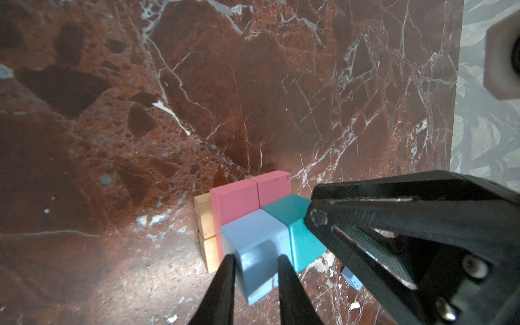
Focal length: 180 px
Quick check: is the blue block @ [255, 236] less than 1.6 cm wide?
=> Nope.
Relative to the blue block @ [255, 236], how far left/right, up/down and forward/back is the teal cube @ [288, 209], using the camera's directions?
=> Right 2 cm / up 1 cm / forward 2 cm.
